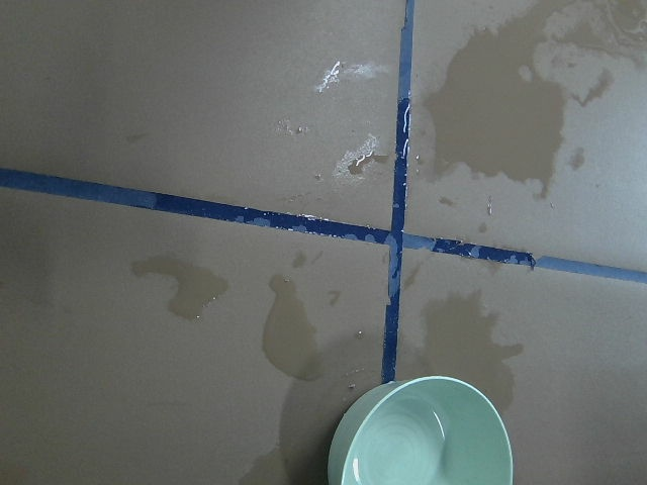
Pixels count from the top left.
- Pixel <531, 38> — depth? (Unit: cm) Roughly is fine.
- 40 centimetres.
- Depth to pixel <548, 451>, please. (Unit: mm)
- 361 millimetres.
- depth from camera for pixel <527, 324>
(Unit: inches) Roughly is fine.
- 14 inches.
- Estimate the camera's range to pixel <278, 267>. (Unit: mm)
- 292 millimetres.
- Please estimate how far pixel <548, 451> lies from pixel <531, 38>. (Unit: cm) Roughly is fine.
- 34 centimetres.
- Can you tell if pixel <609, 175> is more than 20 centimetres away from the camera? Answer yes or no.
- Yes.
